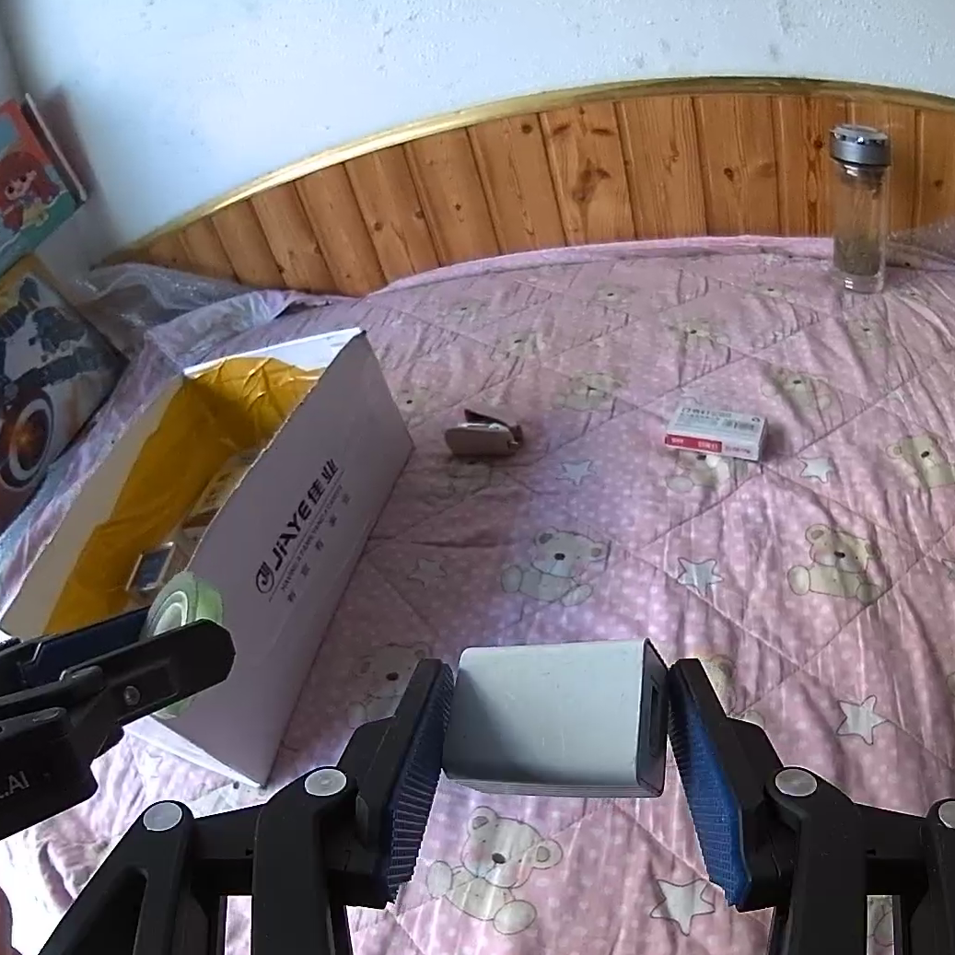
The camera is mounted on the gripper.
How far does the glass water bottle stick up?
Its top is 17.9 cm up.
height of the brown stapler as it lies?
Its top is 1.9 cm up.
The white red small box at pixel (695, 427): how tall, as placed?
Its top is 1.7 cm up.
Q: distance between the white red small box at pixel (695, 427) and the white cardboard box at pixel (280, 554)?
roughly 29.1 cm
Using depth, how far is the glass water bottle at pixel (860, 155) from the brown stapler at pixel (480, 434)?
47.4 cm
